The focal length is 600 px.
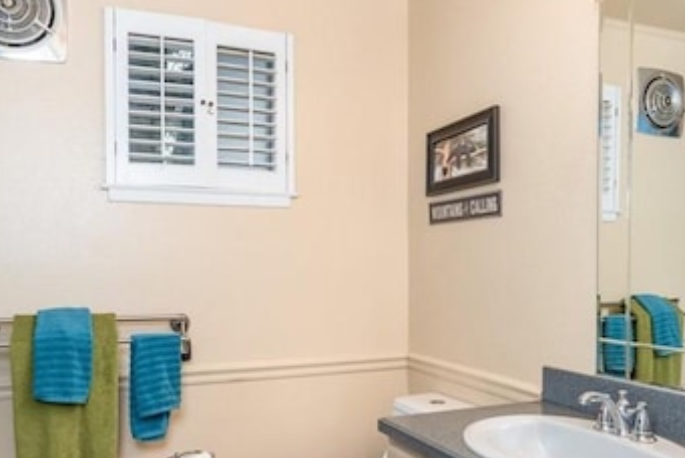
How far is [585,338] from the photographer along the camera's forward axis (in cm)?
167

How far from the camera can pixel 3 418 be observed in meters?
1.98

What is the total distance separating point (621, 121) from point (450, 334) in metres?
0.97

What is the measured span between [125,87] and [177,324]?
86cm

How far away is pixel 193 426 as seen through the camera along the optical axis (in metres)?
2.20

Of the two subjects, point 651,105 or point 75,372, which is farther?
point 75,372

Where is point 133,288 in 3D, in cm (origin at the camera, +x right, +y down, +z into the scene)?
(-75, 22, 215)

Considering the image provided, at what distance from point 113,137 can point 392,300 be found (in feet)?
4.14

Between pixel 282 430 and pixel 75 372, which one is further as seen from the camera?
pixel 282 430

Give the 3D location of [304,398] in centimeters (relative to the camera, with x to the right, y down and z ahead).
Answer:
(-15, 69, 237)

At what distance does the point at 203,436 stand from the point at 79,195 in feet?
3.23

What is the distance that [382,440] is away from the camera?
2458 mm

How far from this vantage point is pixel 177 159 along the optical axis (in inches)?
87.5

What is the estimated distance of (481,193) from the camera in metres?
2.11

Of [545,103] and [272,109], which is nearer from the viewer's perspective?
[545,103]

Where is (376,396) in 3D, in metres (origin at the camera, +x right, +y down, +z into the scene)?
(0.14, 0.72, 2.49)

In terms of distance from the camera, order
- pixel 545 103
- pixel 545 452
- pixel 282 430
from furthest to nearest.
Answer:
pixel 282 430 → pixel 545 103 → pixel 545 452

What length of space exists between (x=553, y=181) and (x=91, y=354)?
157 centimetres

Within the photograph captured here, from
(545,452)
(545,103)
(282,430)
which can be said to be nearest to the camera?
(545,452)

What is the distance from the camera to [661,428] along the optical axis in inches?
55.0

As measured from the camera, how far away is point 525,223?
1909 mm

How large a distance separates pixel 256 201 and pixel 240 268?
0.26 m

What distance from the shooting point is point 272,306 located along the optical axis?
234 centimetres
